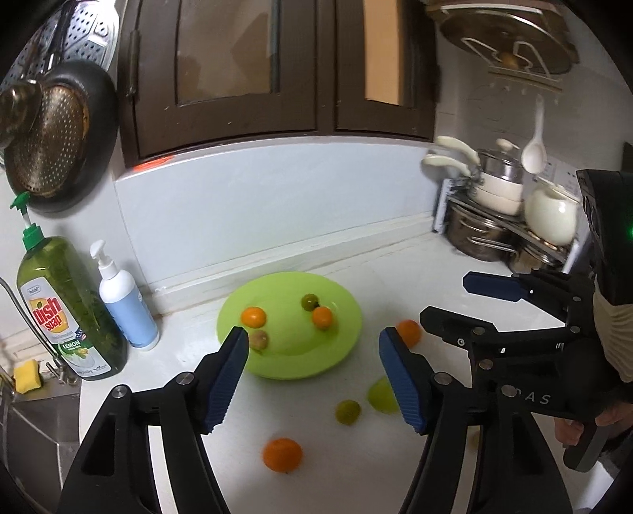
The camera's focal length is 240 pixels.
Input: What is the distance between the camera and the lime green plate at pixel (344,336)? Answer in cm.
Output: 33.9 centimetres
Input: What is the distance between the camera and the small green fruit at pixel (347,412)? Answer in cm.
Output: 23.3 centimetres
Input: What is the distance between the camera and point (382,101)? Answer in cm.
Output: 46.8 centimetres
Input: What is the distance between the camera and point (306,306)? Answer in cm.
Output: 38.3 centimetres
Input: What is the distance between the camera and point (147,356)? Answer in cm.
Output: 30.1 centimetres
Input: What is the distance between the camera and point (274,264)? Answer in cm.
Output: 45.3 centimetres
